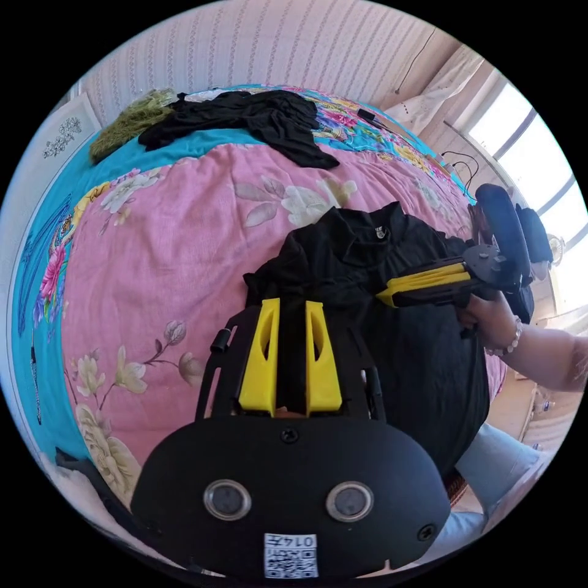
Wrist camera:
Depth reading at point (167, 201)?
Maybe 18.1 centimeters.
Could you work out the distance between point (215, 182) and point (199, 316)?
19.8 centimeters
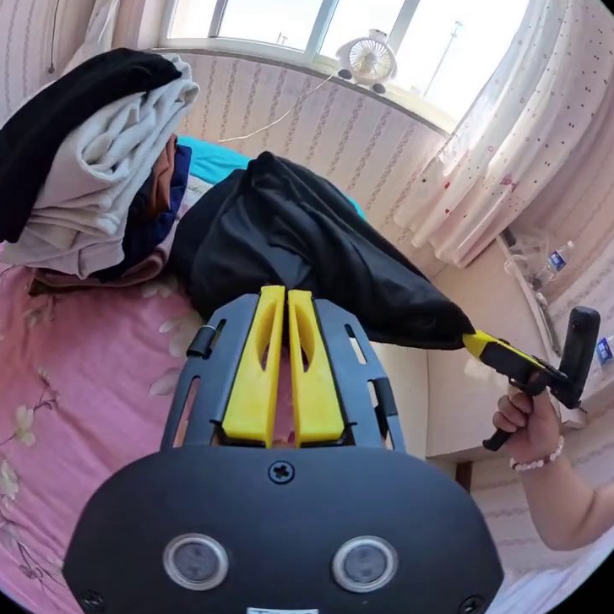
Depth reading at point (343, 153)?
Maybe 101.8 centimeters.
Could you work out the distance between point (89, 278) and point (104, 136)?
23.0 centimeters
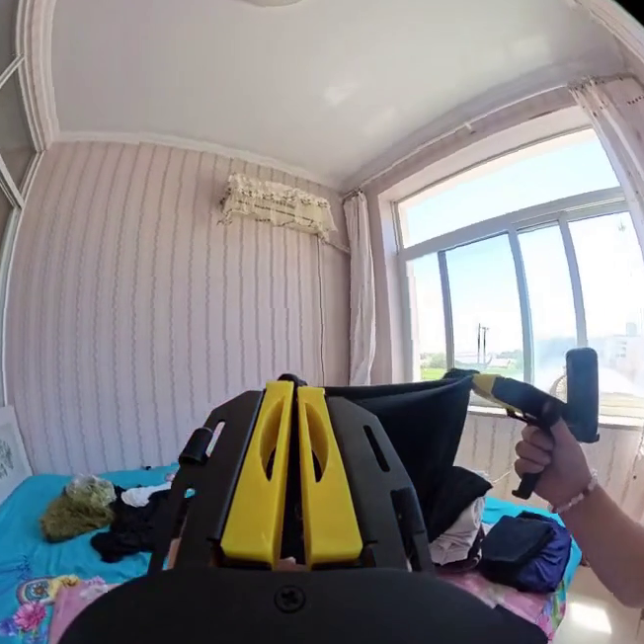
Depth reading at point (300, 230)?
Maybe 245.1 centimeters.
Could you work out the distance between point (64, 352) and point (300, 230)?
206.3 centimeters
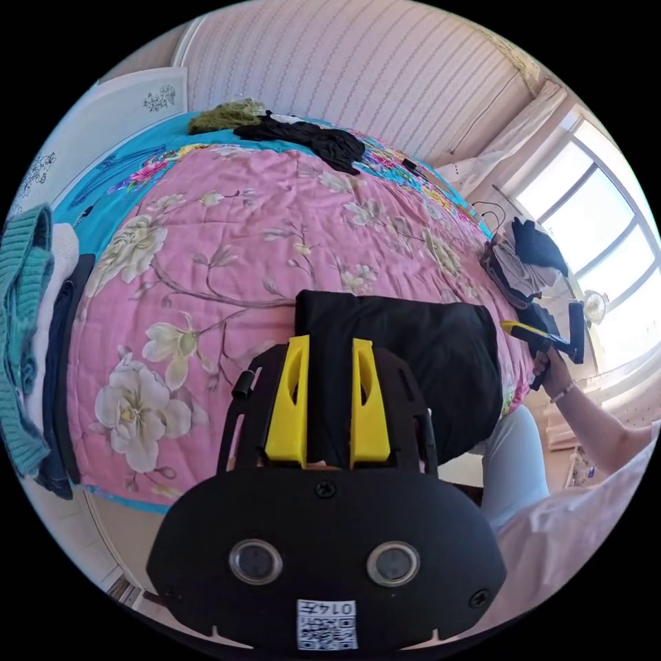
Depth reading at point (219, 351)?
Maybe 18.3 centimeters.
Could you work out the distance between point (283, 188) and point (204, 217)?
18.1 centimeters
